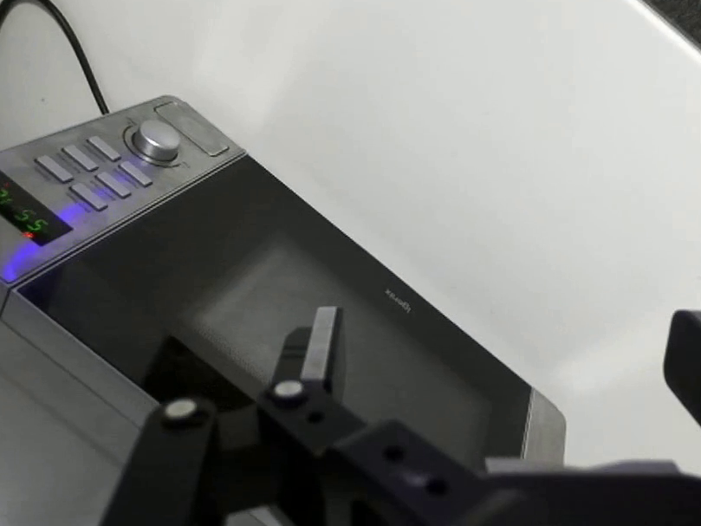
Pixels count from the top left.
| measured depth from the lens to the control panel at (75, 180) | 386 mm |
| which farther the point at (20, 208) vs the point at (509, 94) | the point at (509, 94) |
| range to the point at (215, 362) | 358 mm |
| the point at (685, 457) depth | 514 mm |
